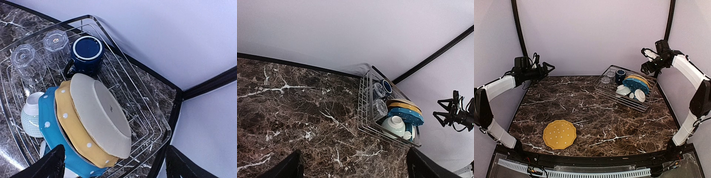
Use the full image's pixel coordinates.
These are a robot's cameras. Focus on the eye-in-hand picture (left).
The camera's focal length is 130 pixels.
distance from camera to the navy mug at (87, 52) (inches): 11.1
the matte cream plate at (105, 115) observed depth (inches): 7.5
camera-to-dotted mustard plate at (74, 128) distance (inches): 6.2
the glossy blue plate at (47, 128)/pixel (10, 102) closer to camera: glossy blue plate at (47, 128)
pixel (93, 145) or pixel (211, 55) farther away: pixel (211, 55)
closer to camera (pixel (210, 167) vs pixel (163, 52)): pixel (210, 167)
